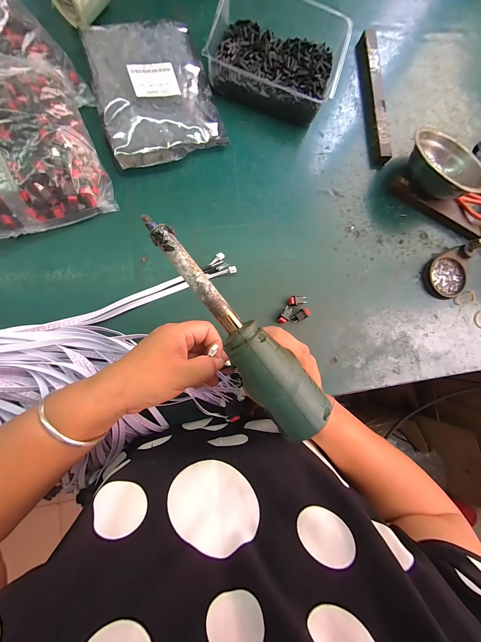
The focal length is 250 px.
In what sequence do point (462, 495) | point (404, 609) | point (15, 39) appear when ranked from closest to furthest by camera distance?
point (404, 609), point (15, 39), point (462, 495)

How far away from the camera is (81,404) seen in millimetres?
193

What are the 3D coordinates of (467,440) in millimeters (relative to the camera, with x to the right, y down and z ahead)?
(662, 348, 730)

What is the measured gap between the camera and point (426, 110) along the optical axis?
1.363 feet

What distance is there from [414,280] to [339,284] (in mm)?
129

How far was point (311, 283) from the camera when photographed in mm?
367

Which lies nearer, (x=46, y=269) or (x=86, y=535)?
(x=86, y=535)

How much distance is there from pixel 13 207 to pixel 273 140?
0.355 metres

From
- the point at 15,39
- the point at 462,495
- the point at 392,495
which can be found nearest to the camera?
the point at 392,495

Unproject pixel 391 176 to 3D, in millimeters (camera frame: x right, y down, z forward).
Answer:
(237, -228, 393)

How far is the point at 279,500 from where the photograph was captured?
0.200 metres

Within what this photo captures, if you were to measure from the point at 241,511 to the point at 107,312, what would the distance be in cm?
25.8

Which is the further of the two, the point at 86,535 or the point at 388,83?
the point at 388,83

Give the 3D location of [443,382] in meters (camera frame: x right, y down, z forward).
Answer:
(0.643, 0.196, 0.794)

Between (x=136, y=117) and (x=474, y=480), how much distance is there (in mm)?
1162

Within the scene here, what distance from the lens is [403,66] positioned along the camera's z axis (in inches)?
16.65

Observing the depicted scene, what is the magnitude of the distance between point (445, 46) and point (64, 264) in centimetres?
72.8

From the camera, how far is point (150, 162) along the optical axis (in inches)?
13.31

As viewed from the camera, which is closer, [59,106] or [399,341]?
[59,106]

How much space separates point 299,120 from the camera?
373mm

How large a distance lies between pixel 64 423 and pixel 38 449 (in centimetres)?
2.7

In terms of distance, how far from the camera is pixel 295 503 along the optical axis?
19.8cm

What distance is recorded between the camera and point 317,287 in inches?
14.45
